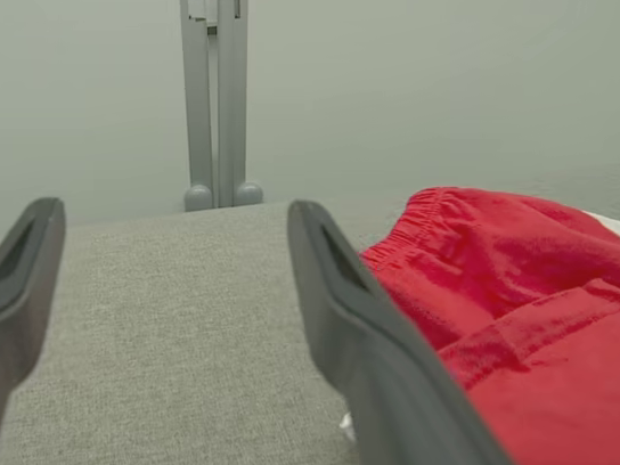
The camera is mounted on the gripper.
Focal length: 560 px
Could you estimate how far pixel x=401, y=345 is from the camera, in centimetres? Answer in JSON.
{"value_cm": 8.3}
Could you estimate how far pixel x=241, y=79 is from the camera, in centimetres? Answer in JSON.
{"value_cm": 71.7}
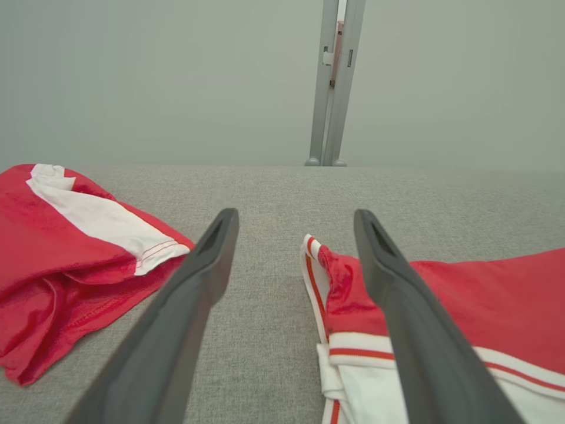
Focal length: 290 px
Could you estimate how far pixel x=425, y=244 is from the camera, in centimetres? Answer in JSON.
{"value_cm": 27.8}
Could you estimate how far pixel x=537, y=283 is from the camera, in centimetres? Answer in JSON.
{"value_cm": 23.5}
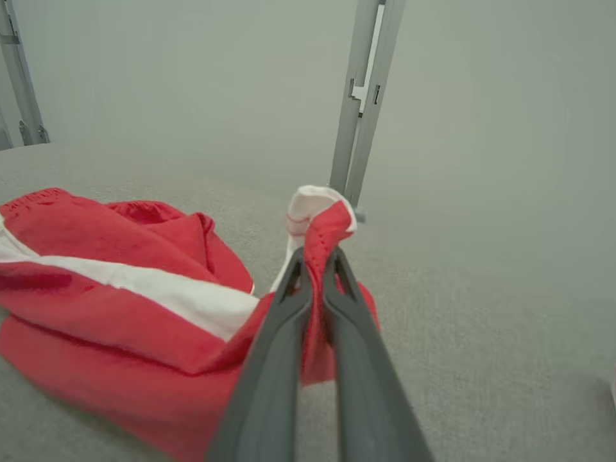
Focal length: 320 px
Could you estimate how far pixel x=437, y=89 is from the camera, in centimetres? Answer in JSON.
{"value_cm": 57.1}
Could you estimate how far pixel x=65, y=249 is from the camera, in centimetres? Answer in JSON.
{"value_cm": 19.1}
